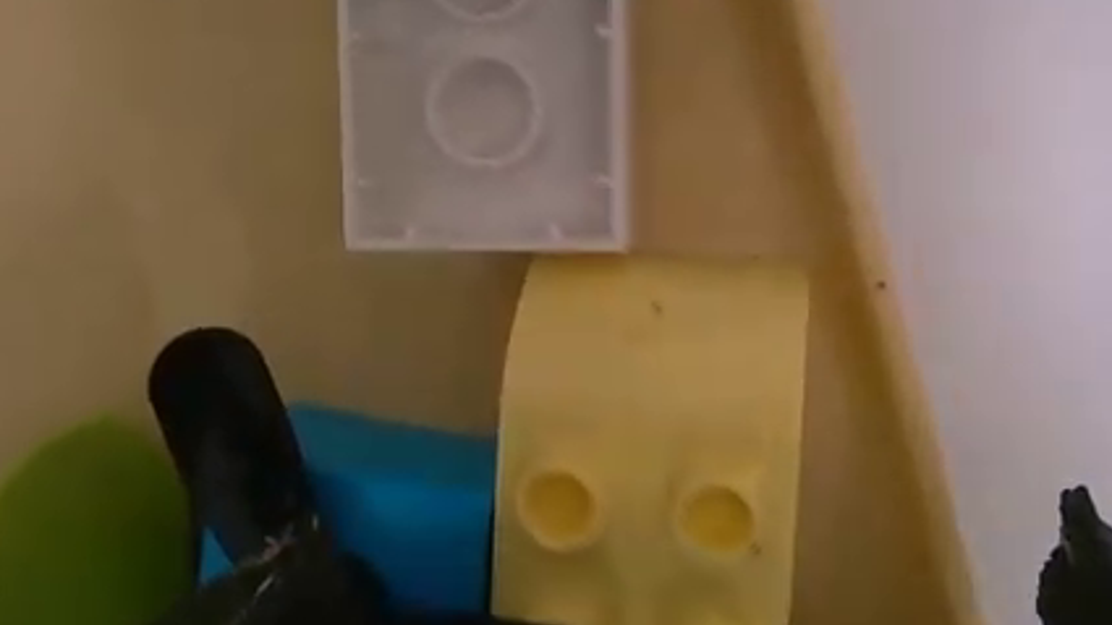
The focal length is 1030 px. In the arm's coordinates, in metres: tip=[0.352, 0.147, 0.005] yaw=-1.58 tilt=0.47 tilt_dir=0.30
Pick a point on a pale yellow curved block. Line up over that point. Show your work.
Pale yellow curved block: at (663, 417)
Going straight down, the gripper lands at: (702, 544)
Error right in the image ≈ -0.004 m
Error up in the image ≈ 0.012 m
Image right, in the arm's axes = (cos(yaw), sin(yaw)) = (cos(-1.58), sin(-1.58)) = (-0.009, -1.000)
Image up, in the arm's axes = (-sin(yaw), cos(yaw)) = (1.000, -0.009)
Move = error right × image right + error up × image up = -0.004 × (-0.009, -1.000) + 0.012 × (1.000, -0.009) = (0.012, 0.004) m
New position = tip + move = (0.352, 0.147) + (0.012, 0.004) = (0.364, 0.151) m
Distance to move = √(0.012² + 0.004²) = 0.013 m
Lined up before the move (within 0.02 m)? 0.013 < 0.02, so yes
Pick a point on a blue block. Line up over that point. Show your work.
Blue block: at (422, 513)
Going straight down, the gripper lands at: (702, 544)
Error right in the image ≈ -0.027 m
Error up in the image ≈ 0.004 m
Image right, in the arm's axes = (cos(yaw), sin(yaw)) = (cos(-1.58), sin(-1.58)) = (-0.009, -1.000)
Image up, in the arm's axes = (-sin(yaw), cos(yaw)) = (1.000, -0.009)
Move = error right × image right + error up × image up = -0.027 × (-0.009, -1.000) + 0.004 × (1.000, -0.009) = (0.004, 0.027) m
New position = tip + move = (0.352, 0.147) + (0.004, 0.027) = (0.356, 0.174) m
Distance to move = √(0.004² + 0.027²) = 0.027 m
Lined up before the move (within 0.02 m)? 0.027 ≥ 0.02, so no
